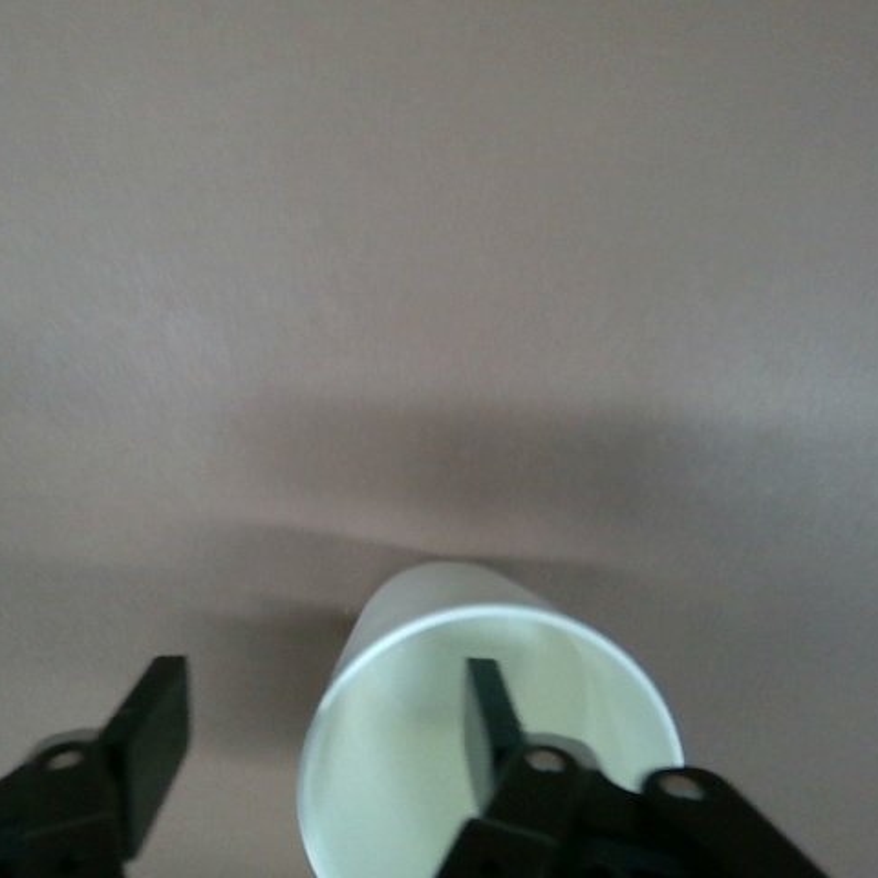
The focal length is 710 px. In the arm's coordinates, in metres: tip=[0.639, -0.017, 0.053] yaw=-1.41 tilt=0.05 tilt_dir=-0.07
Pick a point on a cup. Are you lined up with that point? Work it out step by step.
Cup: at (385, 787)
Spot straight below the gripper: (323, 714)
Offset right in the picture ≈ 0.015 m
Offset up in the picture ≈ -0.032 m
Picture right, in the arm's axes = (cos(yaw), sin(yaw)) = (cos(-1.41), sin(-1.41)) = (0.160, -0.987)
Picture up, in the arm's axes = (-sin(yaw), cos(yaw)) = (0.987, 0.160)
Move = offset right · picture right + offset up · picture up = 0.015 · (0.160, -0.987) + (-0.032) · (0.987, 0.160) = (-0.029, -0.020) m
New position = tip + move = (0.639, -0.017) + (-0.029, -0.020) = (0.610, -0.037) m
Distance to move = √((-0.029)² + (-0.020)²) = 0.035 m
Lined up (within 0.02 m)? 0.035 ≥ 0.02, so no
